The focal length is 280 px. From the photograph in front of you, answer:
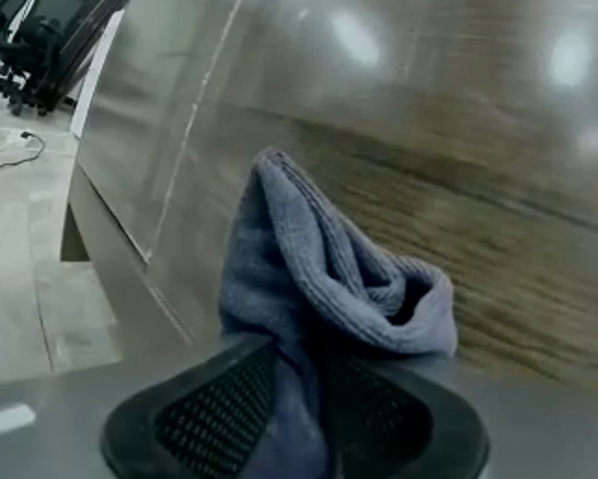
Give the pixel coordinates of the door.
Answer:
(595,101)

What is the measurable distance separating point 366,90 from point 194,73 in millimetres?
155

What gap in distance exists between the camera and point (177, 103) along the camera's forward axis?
20.0cm

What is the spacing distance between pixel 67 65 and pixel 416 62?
2802 mm

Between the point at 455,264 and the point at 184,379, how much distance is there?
0.090 meters

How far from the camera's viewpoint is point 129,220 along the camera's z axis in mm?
248

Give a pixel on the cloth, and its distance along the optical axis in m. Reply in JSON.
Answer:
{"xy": [324, 286], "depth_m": 0.093}

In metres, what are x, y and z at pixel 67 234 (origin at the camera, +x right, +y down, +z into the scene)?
(-0.443, 0.004, 0.450)

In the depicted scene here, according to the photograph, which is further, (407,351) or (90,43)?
(90,43)

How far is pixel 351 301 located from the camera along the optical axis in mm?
90

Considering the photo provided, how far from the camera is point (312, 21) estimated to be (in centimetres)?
12.0

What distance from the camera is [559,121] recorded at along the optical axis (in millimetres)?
64

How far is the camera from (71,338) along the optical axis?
0.341m

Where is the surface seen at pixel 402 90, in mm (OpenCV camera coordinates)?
(41, -58, 96)

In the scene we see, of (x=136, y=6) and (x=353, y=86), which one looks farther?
(x=136, y=6)

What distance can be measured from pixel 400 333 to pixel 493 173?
2.35 inches

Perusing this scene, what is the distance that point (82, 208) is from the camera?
361mm

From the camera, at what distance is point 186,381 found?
0.071 meters

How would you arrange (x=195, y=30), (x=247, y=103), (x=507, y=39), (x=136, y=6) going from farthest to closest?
(x=136, y=6)
(x=195, y=30)
(x=247, y=103)
(x=507, y=39)
